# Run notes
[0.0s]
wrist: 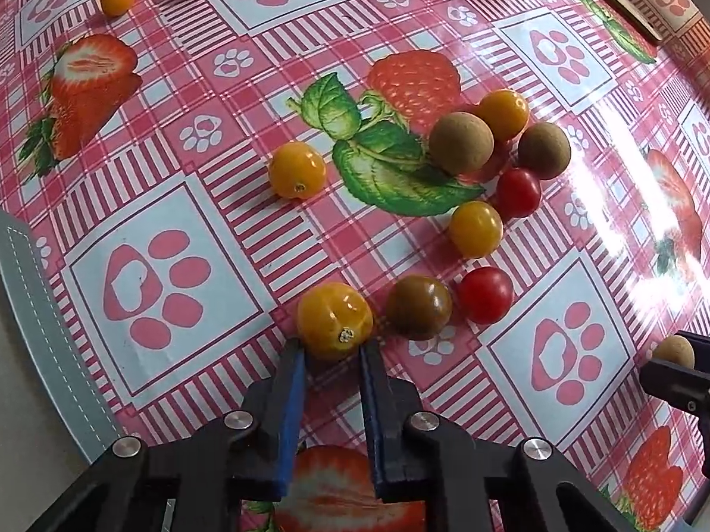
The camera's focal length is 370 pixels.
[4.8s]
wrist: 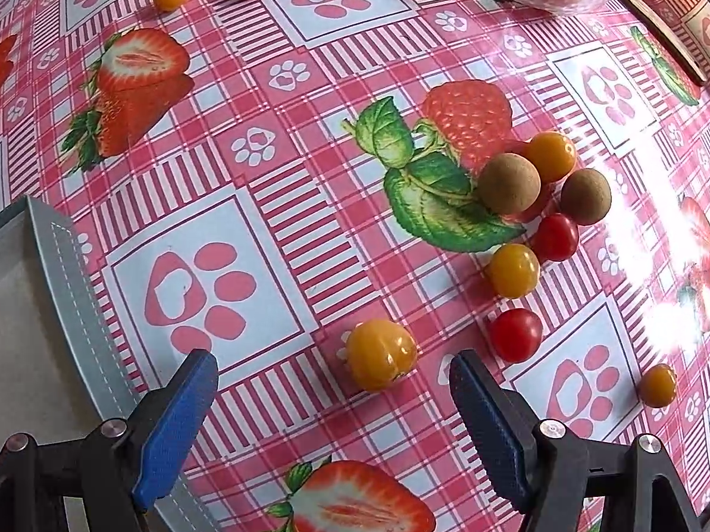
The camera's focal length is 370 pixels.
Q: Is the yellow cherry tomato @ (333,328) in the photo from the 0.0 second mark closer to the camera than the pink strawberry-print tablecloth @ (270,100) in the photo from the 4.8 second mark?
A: Yes
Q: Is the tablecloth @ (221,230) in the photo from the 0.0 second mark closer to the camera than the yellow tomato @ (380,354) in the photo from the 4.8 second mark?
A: No
